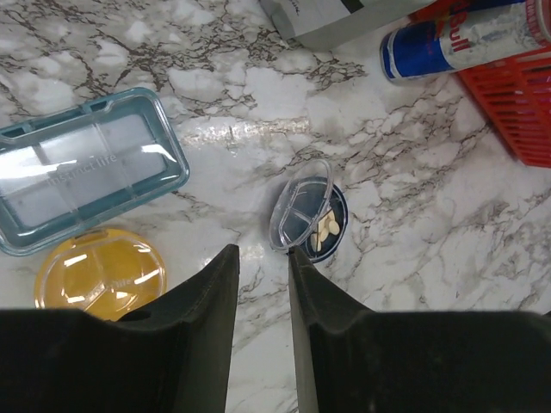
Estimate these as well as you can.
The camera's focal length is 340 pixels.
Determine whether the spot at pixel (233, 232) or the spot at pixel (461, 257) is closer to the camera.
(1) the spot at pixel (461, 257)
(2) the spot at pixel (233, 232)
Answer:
(2)
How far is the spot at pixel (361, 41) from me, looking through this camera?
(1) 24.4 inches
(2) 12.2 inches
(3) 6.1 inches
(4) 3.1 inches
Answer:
(2)
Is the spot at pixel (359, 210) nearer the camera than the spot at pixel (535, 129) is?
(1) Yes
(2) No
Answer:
(1)
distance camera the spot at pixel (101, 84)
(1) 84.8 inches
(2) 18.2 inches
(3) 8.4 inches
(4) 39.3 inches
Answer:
(3)
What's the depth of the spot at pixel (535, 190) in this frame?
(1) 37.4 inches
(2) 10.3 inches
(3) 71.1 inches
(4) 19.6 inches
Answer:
(4)
